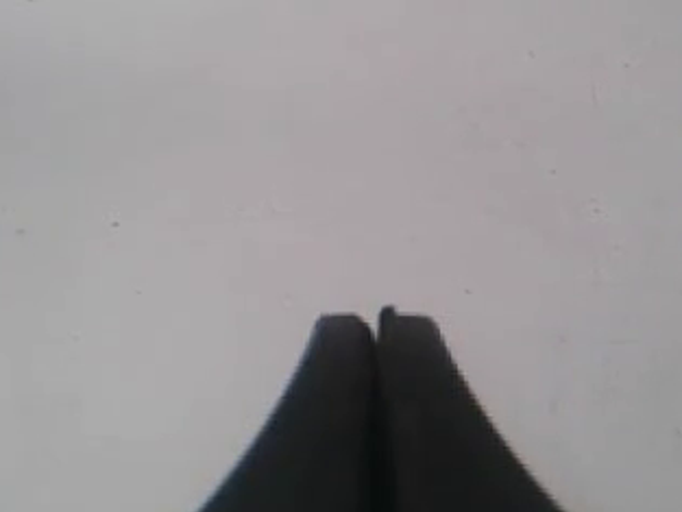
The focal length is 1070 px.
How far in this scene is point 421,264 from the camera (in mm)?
328

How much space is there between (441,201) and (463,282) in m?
0.036

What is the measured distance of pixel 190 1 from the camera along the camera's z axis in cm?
42.5

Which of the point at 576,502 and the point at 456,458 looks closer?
the point at 456,458

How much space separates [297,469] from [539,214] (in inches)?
10.76

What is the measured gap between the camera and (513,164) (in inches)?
14.45

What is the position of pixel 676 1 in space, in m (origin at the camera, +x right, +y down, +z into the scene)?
(0.148, -0.111, 0.460)

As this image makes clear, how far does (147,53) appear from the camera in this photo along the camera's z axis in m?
0.396

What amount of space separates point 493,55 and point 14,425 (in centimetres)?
23.1

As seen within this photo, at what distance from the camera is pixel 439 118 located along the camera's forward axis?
381 millimetres

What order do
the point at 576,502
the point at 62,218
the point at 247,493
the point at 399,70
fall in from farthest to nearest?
the point at 399,70, the point at 62,218, the point at 576,502, the point at 247,493

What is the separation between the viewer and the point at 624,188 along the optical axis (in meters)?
0.363

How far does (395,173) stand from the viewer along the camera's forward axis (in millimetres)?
358

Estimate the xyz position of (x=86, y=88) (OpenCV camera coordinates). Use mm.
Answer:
(-90, -59, 378)

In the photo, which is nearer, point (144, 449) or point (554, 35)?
point (144, 449)

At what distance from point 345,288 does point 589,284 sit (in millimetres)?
74

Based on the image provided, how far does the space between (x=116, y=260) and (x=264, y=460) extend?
0.239 m

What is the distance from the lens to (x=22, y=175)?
34.3 centimetres

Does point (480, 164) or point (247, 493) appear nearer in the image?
point (247, 493)

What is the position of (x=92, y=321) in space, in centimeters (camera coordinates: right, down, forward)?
(-6.8, 1.7, 30.3)

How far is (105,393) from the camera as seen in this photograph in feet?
0.940

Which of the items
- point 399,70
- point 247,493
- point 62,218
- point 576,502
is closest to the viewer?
point 247,493

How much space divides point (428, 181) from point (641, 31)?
14.5 centimetres
